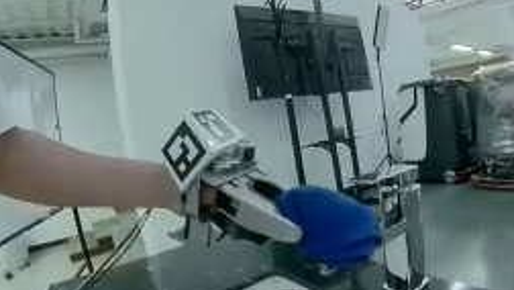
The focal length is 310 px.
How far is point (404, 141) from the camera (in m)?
3.129
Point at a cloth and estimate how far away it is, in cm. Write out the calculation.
Pixel: (339, 229)
Edge pixels: (276, 205), (378, 246)
Size in the image = √((378 − 276)² + (246 − 205)²) = 110 px
Actual size ≈ 11.4 cm
Distance = focal length × actual size ÷ size in the image = 310 × 11.4 ÷ 110 = 32.1 cm
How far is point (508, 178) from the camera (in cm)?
236.0
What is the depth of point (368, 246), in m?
0.286
